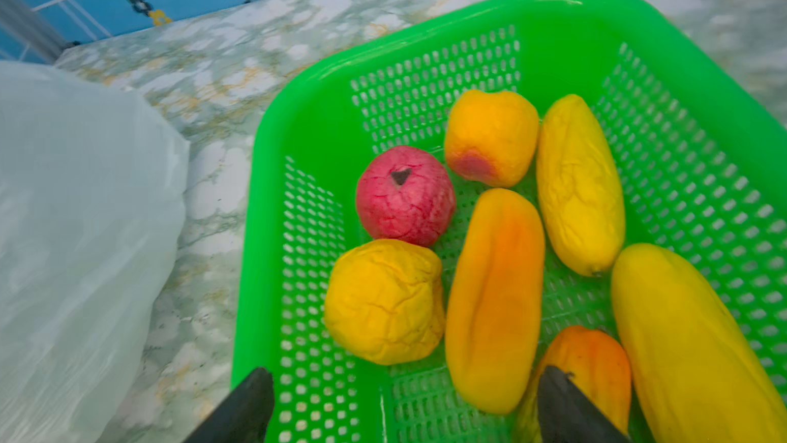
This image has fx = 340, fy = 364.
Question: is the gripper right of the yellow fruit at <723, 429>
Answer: No.

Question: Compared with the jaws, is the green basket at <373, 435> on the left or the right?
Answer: Left.

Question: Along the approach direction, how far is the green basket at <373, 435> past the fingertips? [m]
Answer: Around 0.058 meters.

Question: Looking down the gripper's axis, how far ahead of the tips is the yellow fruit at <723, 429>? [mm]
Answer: Around 20 millimeters.

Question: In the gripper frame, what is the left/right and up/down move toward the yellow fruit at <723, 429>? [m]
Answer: Right 0.133 meters, down 0.059 meters.

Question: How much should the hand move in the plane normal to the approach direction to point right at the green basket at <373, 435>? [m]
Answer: Left 0.016 meters, down 0.126 meters.

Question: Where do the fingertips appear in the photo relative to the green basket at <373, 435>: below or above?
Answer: Above.

